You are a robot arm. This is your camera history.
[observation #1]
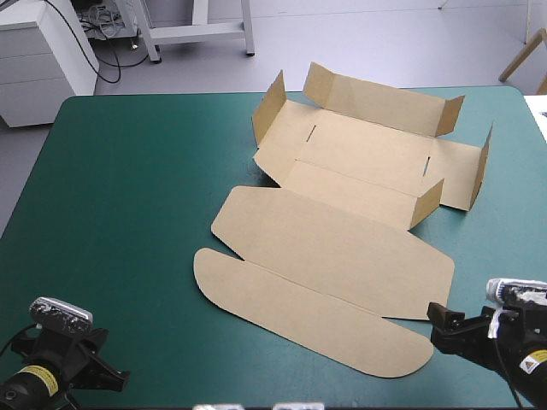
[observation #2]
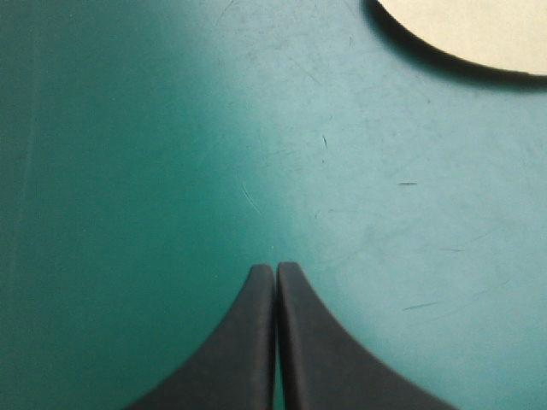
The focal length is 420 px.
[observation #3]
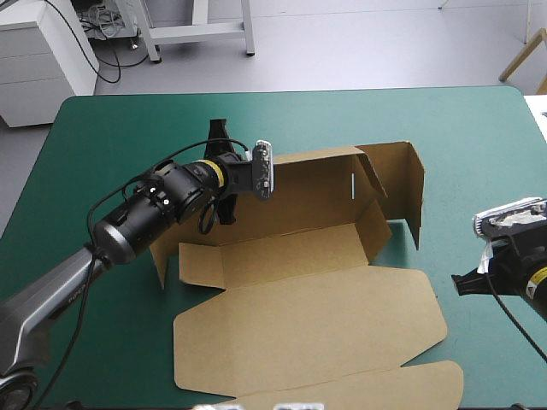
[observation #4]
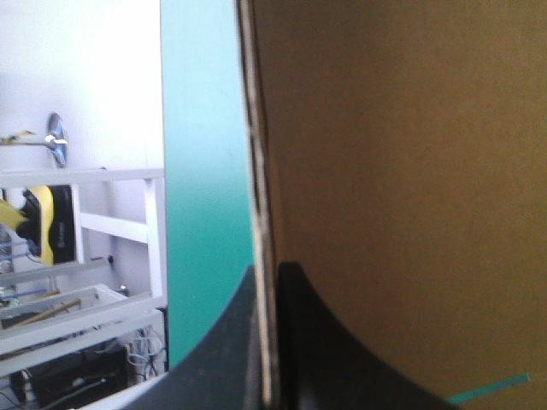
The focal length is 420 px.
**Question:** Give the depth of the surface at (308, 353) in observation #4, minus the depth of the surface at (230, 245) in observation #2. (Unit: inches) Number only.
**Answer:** -6.2

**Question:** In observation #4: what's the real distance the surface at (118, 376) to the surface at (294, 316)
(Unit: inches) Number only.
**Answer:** 82.9

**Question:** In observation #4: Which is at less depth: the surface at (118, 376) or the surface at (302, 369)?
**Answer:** surface at (302, 369)

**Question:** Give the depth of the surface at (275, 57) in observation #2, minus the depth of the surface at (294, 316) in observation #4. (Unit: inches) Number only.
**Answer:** 7.0

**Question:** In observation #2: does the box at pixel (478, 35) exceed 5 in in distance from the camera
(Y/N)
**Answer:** Y.

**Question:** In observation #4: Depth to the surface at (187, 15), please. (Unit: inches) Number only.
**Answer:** 17.6

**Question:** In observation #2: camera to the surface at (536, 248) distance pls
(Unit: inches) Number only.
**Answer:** 8.2

